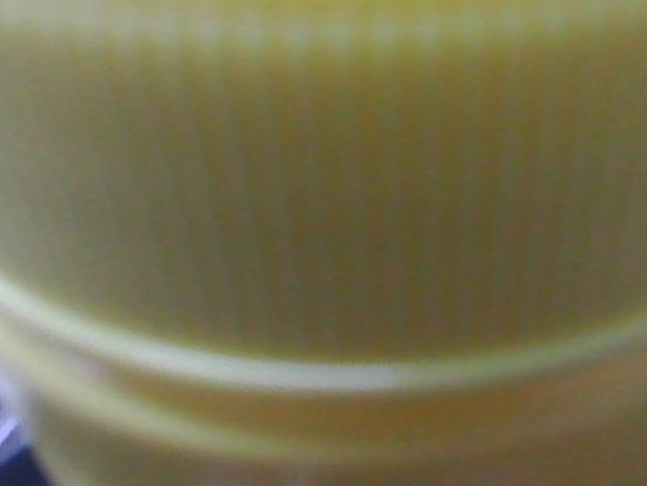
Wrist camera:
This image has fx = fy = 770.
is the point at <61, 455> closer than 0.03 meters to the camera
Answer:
no
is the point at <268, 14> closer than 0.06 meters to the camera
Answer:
no
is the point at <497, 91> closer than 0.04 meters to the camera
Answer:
no
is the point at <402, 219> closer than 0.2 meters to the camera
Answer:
yes
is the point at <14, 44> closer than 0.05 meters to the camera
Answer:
no
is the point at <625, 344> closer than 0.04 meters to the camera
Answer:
no
